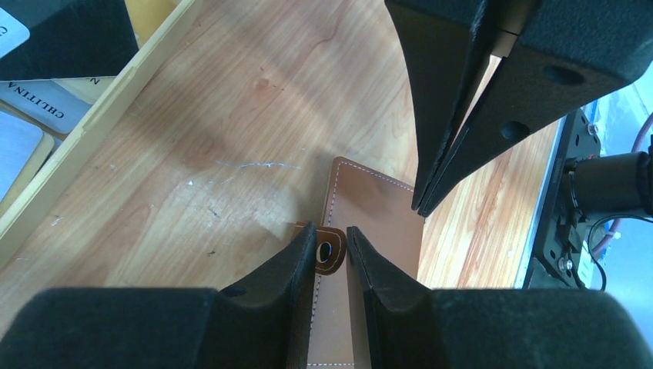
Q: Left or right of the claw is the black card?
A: left
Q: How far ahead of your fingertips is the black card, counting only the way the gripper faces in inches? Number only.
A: 1.3
